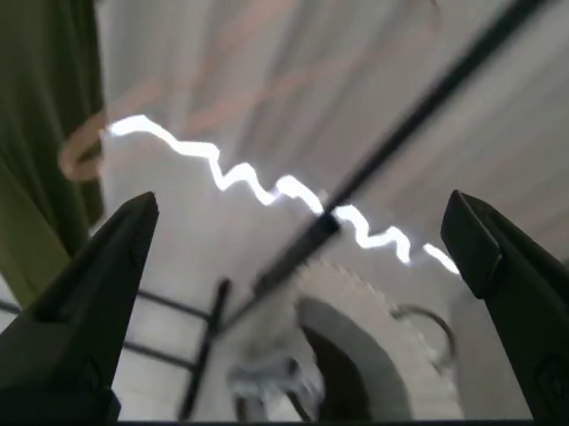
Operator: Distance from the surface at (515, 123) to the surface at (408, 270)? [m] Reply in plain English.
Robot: Just about 0.66m.
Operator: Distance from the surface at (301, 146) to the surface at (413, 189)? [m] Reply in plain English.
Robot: Just about 0.39m.
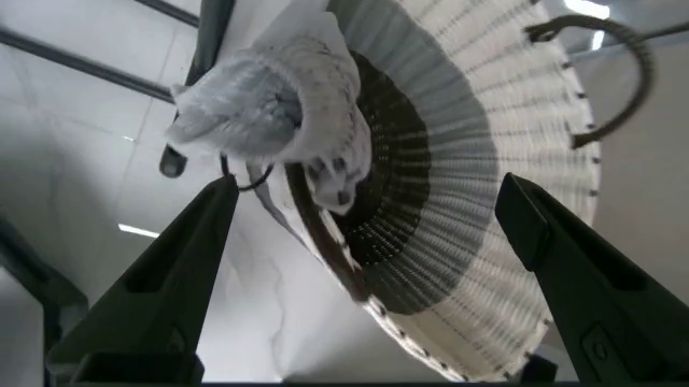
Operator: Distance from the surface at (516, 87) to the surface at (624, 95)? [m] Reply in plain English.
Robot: Just about 0.73m.
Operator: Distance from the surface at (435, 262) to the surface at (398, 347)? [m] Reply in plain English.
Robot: Just about 0.36m.
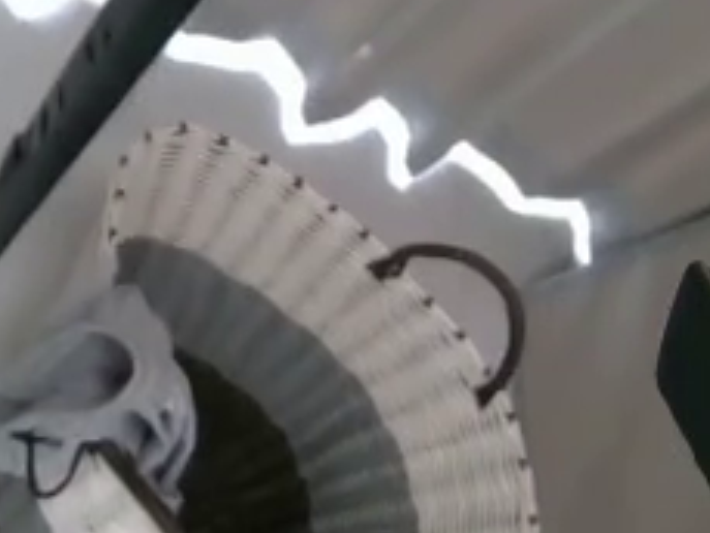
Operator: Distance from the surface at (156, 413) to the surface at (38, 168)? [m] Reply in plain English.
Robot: Just about 0.17m.
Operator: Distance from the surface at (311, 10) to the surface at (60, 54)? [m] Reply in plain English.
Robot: Just about 0.33m.
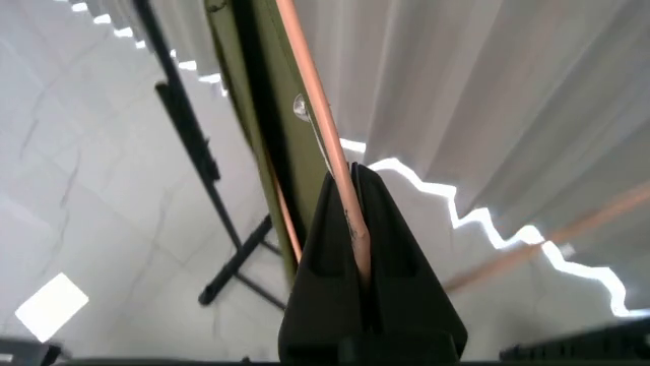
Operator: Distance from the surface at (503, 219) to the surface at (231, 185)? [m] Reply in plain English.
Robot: Just about 1.05m.
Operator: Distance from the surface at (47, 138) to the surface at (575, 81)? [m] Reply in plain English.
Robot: Just about 1.98m.
